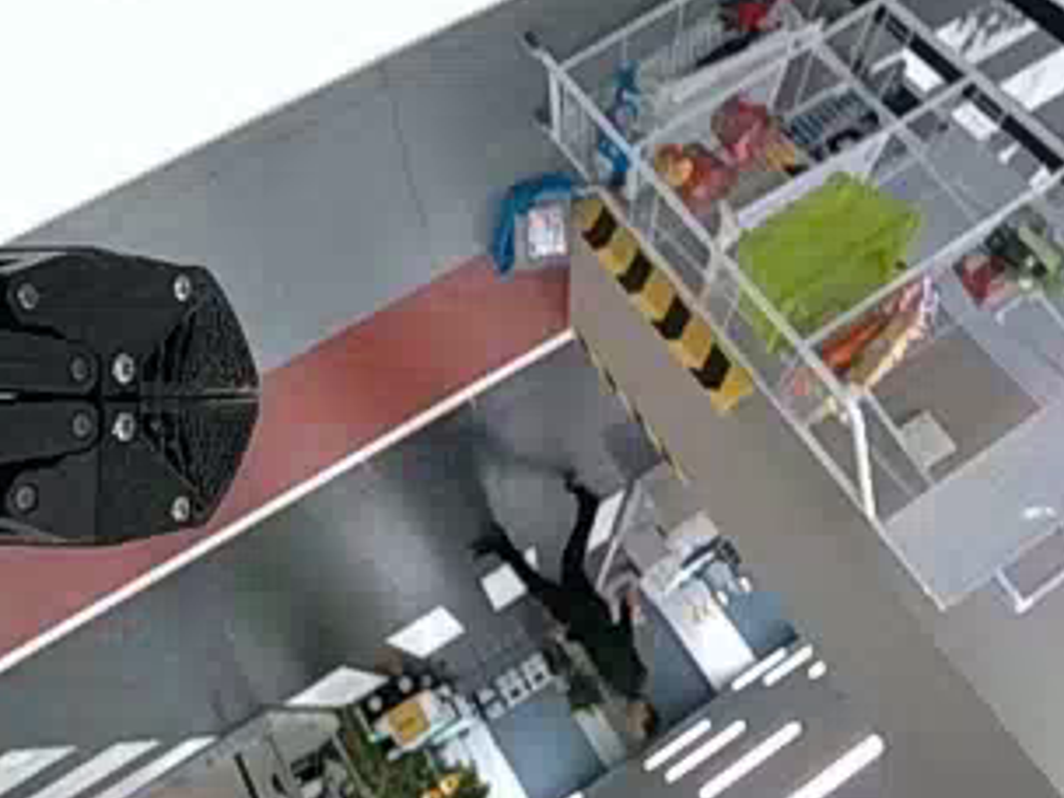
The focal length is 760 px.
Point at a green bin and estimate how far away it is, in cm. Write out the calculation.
Location: (827, 257)
Edges: (765, 291), (904, 203)
Size in the image = sqrt((904 - 765)^2 + (291 - 203)^2) = 165 px
Actual size: about 33.5 cm
Distance from the camera = focal length * actual size / size in the image = 760 * 33.5 / 165 = 154.3 cm
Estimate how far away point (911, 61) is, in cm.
304.1
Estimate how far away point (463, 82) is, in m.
1.708
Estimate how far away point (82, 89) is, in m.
0.414
